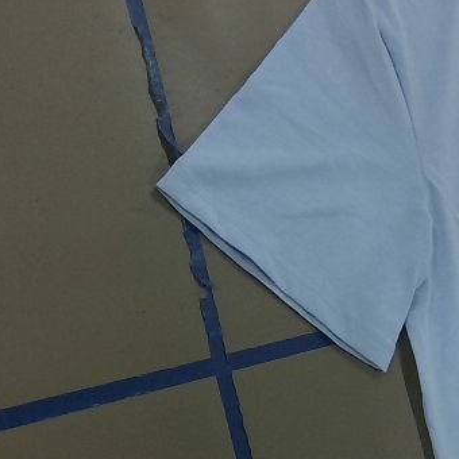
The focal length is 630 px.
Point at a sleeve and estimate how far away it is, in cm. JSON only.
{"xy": [301, 181], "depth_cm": 39.6}
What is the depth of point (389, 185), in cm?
42.7
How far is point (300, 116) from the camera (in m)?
0.406
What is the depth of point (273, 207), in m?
0.381
